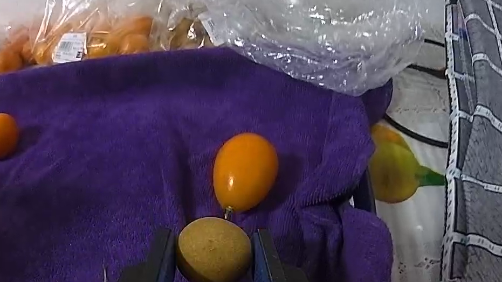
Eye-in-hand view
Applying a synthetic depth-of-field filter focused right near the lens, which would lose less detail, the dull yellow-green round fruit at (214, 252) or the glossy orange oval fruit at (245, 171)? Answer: The dull yellow-green round fruit.
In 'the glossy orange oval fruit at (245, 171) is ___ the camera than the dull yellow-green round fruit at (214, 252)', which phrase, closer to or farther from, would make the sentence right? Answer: Farther from.
